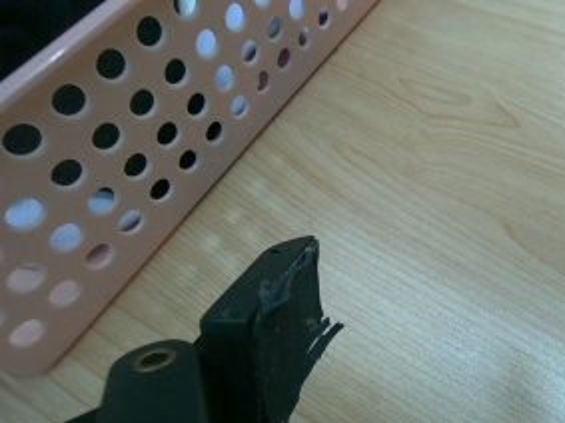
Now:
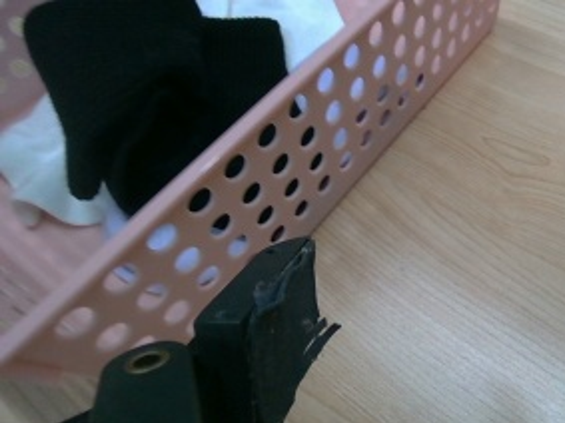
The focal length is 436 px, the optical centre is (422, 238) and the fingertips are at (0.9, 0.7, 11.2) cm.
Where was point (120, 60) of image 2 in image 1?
out of view
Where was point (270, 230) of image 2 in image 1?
[147, 183]
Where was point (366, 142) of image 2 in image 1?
[264, 86]
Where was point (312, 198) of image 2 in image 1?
[199, 148]
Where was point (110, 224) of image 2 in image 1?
out of view
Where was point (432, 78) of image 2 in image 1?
[339, 15]
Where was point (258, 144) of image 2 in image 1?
[101, 75]
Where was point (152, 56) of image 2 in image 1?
out of view
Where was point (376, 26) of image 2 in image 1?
out of view
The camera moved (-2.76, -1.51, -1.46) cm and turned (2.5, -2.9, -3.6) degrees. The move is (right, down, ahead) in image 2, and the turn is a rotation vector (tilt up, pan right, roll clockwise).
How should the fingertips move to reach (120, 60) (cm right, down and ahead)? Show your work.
Same point in image 1: out of view, so can't triangulate
Estimated depth ≈ 18.2 cm
Right of the camera ≈ -12.8 cm
Down from the camera ≈ -7.5 cm
Offset = (right, down, depth) − fingertips = (-12.8, -7.5, 18.2) − (0.9, 0.7, 11.2) = (-13.7, -8.2, 7.0) cm
Between the fingers? no
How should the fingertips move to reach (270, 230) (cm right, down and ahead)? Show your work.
Same point in image 1: (147, 183)
Lens distortion: small
Without the rotation = (147, 183) rotated by (-2.5, 2.9, 3.6) degrees = (181, 188)
Parallax in x = 181 − 270 = -89 px
Pixels from centre = 181 − 422 = -241 px
Depth = (focal length × move right − pixels from centre × move ahead) ÷ parallax = (436 × (-2.76) − (-241) × (-1.46)) ÷ (-89) = (-1203.36 − 351.86) ÷ (-89) = -1555.22 ÷ (-89) = 17.5 cm
Right of the camera = (x − centre x) × depth ÷ focal length = (270 − 422) × 17.5 ÷ 436 = -6.1 cm
Down from the camera = (y − centre y) × depth ÷ focal length = (230 − 238) × 17.5 ÷ 436 = -0.3 cm
Offset = (right, down, depth) − fingertips = (-6.1, -0.3, 17.5) − (0.9, 0.7, 11.2) = (-7.0, -1.0, 6.3) cm
Between the fingers? no
